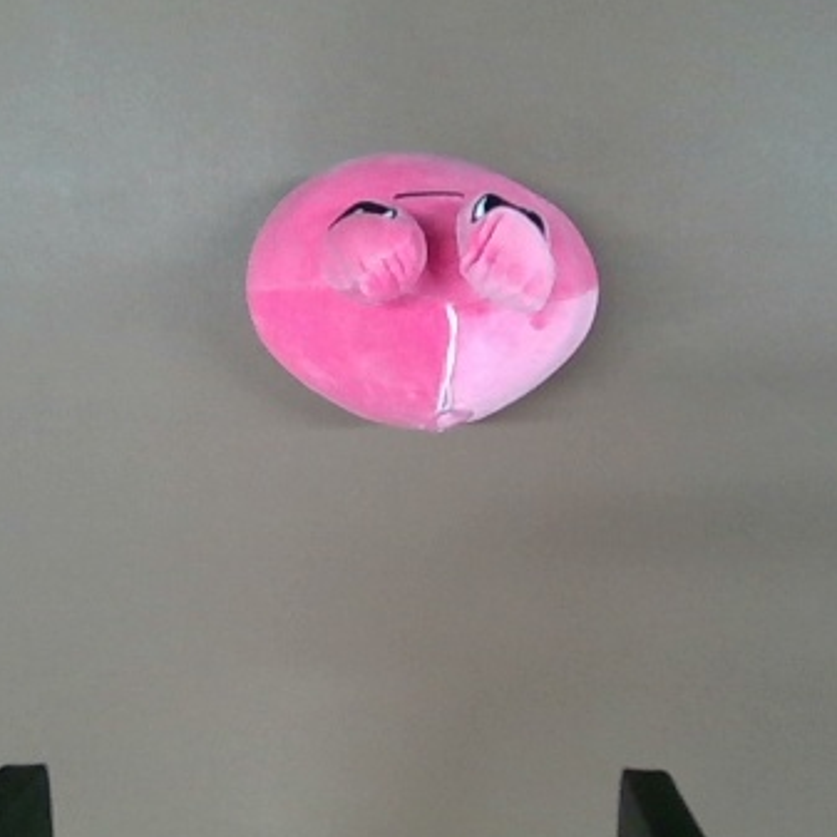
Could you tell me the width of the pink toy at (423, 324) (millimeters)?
Roughly 186 mm.
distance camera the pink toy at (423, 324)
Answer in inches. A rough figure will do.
Depth: 19 in.
